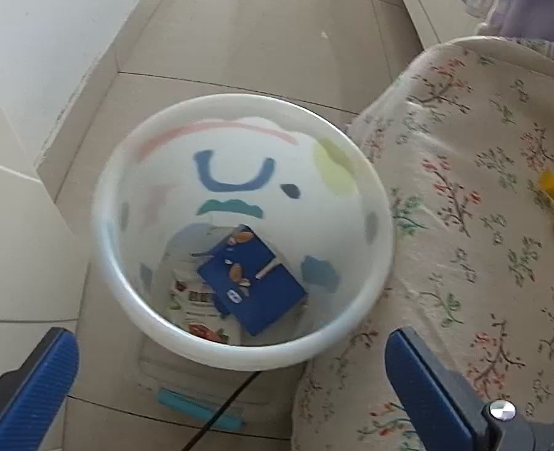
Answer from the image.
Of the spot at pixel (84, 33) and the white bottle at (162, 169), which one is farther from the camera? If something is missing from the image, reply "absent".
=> absent
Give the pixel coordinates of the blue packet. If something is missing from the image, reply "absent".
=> (253, 286)
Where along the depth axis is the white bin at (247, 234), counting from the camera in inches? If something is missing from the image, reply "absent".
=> The white bin at (247, 234) sits 15.1 in from the camera.
